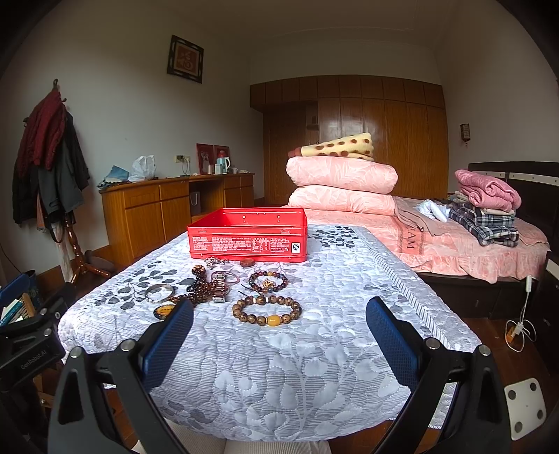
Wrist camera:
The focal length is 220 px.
### What distance separates the amber bead at (274, 321) from the surface at (211, 171)?
[A] 2.6 meters
[B] 1.4 meters
[C] 0.7 meters
[A] 2.6 meters

### What distance separates the surface at (262, 69) from the white leaf-patterned cloth at (280, 353)?
[A] 9.8 meters
[B] 20.3 meters
[C] 4.7 meters
[C] 4.7 meters

### What distance separates the surface at (302, 170) from the open red tin box at (249, 234)?
[A] 1.4 meters
[B] 0.9 meters
[B] 0.9 meters

### What distance separates the surface at (132, 147) from the surface at (275, 174)?
[A] 3.1 meters
[B] 1.7 meters
[A] 3.1 meters

### What distance separates the surface at (231, 352) from the surface at (218, 111)?
[A] 2.5 meters
[B] 3.5 meters
[B] 3.5 meters

### Quick one: how much further out is the surface at (211, 171) than the open red tin box at (249, 234)?
[A] 2.1 meters
[B] 0.6 meters
[C] 1.1 meters
[A] 2.1 meters

### What depth would a depth sensor at the camera report for the surface at (218, 111)?
[A] 4.9 meters
[B] 8.4 meters
[C] 2.9 meters
[C] 2.9 meters

